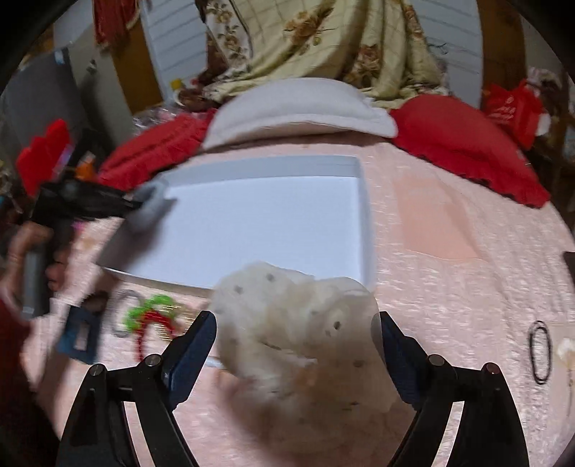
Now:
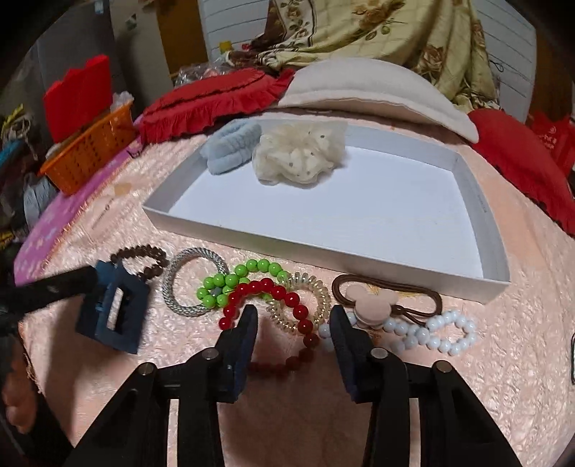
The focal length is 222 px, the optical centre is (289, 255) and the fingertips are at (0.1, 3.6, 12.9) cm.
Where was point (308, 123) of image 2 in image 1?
[217, 166]
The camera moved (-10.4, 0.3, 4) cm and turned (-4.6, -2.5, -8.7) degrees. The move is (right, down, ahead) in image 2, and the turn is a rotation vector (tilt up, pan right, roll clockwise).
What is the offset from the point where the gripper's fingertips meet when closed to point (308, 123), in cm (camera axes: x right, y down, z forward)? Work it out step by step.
Match in image 1: (217, 166)
Lens distortion: too large to triangulate
Depth ≈ 25.4 cm
Right of the camera ≈ 2.5 cm
Down from the camera ≈ -17.3 cm
Offset = (right, down, depth) - fingertips = (2.5, -17.3, 25.4) - (0.1, 3.6, 12.9) = (2.4, -20.9, 12.5) cm
Is that point where the fingertips would close? no
